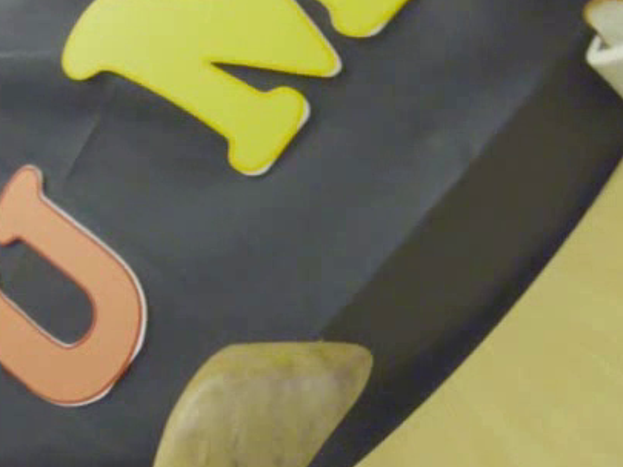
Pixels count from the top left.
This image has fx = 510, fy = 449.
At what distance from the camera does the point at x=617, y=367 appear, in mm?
395

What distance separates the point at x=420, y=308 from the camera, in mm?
613

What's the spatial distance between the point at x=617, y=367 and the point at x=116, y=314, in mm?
589

